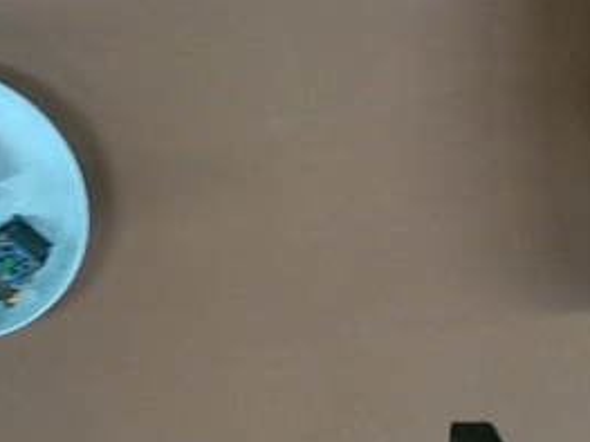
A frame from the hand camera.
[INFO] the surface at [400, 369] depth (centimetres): 60
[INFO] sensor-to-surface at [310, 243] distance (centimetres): 56
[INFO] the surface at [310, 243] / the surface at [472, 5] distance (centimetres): 18
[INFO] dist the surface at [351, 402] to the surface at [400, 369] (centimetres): 4
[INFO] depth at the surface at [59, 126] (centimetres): 53
